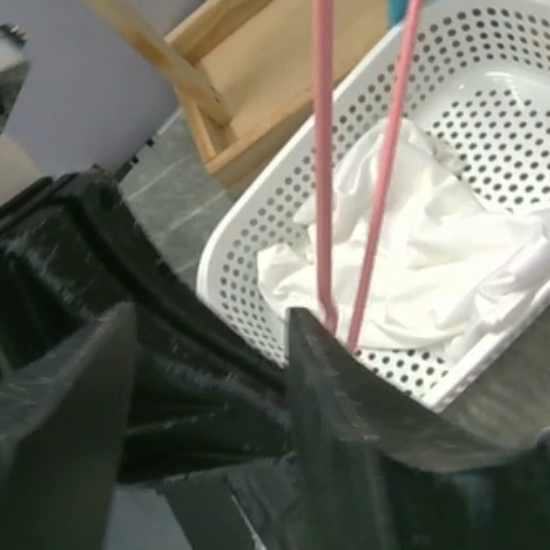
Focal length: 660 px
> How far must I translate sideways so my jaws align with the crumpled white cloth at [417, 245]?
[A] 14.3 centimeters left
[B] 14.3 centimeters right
B
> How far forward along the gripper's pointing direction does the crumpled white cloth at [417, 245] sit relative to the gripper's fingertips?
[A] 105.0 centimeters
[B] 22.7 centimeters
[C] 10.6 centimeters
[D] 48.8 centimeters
B
